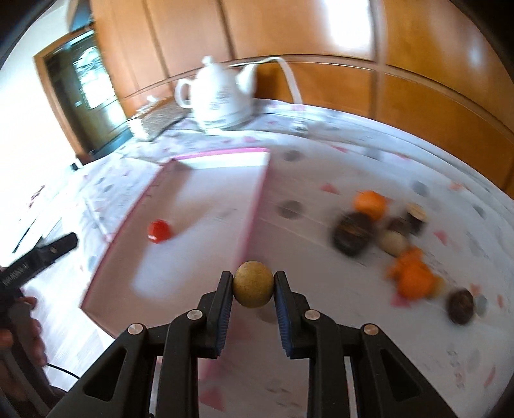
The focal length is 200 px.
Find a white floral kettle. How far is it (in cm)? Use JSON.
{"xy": [222, 96], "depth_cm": 36.4}
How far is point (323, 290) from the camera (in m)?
0.170
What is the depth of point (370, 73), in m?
0.255
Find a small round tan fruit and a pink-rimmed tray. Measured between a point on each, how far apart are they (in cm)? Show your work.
Small round tan fruit: at (254, 284), depth ≈ 10.5 cm
Pink-rimmed tray: at (247, 224), depth ≈ 19.3 cm
Difference in the image plane ≈ 3.3 cm
Depth difference = 19.3 - 10.5 = 8.8 cm
Total distance = √(difference in the image plane² + depth difference²) = √(3.3² + 8.8²) = 9.4 cm
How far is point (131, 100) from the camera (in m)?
0.912
